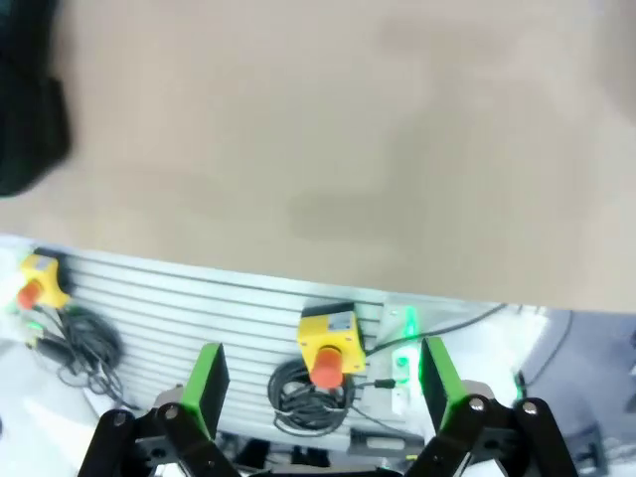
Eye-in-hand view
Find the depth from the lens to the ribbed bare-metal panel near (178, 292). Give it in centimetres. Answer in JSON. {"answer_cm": 49.6}
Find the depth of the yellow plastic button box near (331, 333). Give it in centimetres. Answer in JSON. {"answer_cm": 42.9}
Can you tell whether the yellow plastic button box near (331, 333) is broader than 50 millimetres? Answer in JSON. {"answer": true}
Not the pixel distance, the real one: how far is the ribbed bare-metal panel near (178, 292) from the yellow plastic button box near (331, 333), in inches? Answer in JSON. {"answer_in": 9.1}
